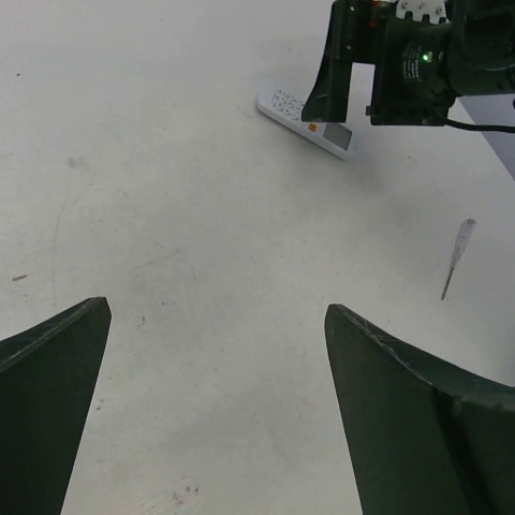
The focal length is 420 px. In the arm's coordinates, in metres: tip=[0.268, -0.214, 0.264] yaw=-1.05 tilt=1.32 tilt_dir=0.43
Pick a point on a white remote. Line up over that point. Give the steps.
White remote: at (278, 104)
Going straight down, the gripper lands at: (125, 391)
Gap right in the image ≈ 0.139 m
Gap up in the image ≈ 0.342 m
Image right, in the arm's axes = (cos(yaw), sin(yaw)) = (cos(-1.05), sin(-1.05)) = (0.498, -0.867)
Image up, in the arm's axes = (-sin(yaw), cos(yaw)) = (0.867, 0.498)
Move = gap right · image right + gap up · image up = 0.139 · (0.498, -0.867) + 0.342 · (0.867, 0.498) = (0.366, 0.050) m
New position = tip + move = (0.268, -0.214) + (0.366, 0.050) = (0.634, -0.164) m
Distance to move = √(0.366² + 0.050²) = 0.369 m
Already lined up (within 0.02 m)? 0.369 ≥ 0.02, so no
